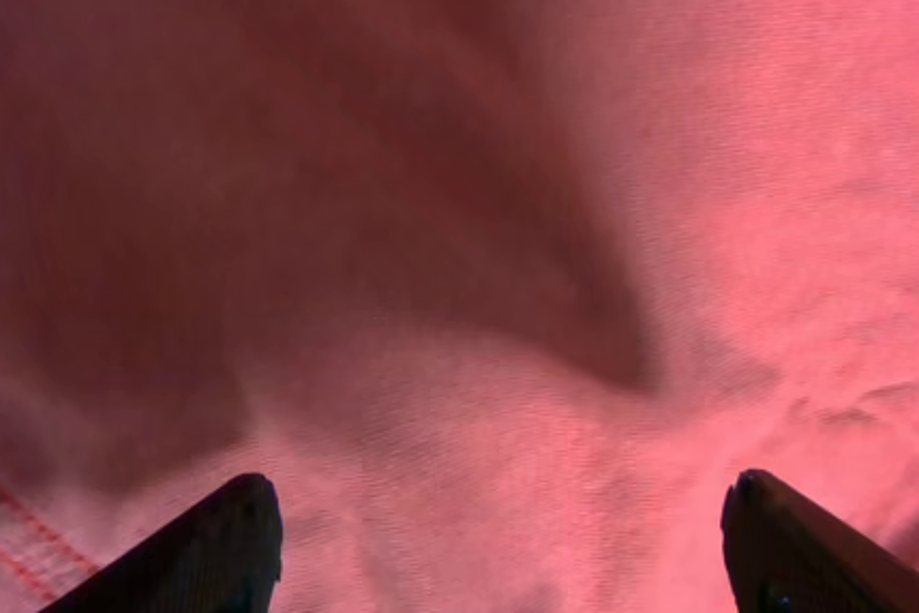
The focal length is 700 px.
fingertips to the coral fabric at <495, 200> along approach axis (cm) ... 3.3
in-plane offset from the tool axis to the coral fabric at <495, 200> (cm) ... left: 0.1; up: 3.3
